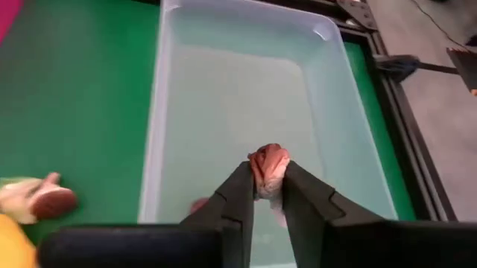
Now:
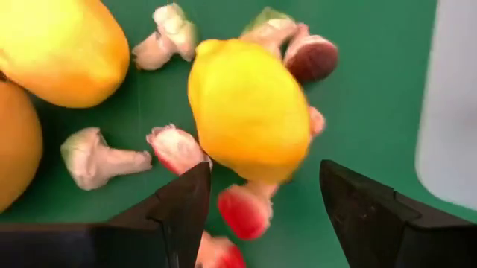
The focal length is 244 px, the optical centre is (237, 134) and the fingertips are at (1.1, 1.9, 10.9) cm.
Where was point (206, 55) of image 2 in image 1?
out of view
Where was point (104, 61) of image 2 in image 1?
out of view
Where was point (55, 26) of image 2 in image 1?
out of view
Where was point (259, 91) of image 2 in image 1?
out of view
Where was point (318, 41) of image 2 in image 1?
[53, 188]
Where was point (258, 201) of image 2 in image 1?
out of view
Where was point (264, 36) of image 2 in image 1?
[4, 195]
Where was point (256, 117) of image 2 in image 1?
out of view
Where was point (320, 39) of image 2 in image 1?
[57, 187]
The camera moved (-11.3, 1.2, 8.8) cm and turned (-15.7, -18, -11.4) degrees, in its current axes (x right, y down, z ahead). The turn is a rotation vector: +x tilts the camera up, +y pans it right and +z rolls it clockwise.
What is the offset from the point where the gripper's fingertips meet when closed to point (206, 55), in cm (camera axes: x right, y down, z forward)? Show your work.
Match in image 1: out of view, so can't triangulate
Estimated depth ≈ 10.0 cm
Right of the camera = (x − centre x) × depth / focal length = (206 − 237) × 10.0 / 244 = -1.3 cm
Down from the camera = (y − centre y) × depth / focal length = (55 − 134) × 10.0 / 244 = -3.2 cm
From the fingertips = (right, down, depth) − fingertips = (-1.3, -3.2, 10.0) − (1.1, 1.9, 10.9) = (-2.4, -5.1, -0.9) cm
Between the fingers? no
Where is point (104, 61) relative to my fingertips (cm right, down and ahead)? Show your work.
Match in image 1: out of view, so can't triangulate
Estimated depth ≈ 10.3 cm
Right of the camera = (x − centre x) × depth / focal length = (104 − 237) × 10.3 / 244 = -5.6 cm
Down from the camera = (y − centre y) × depth / focal length = (61 − 134) × 10.3 / 244 = -3.1 cm
From the fingertips = (right, down, depth) − fingertips = (-5.6, -3.1, 10.3) − (1.1, 1.9, 10.9) = (-6.7, -5.0, -0.6) cm
Between the fingers? no
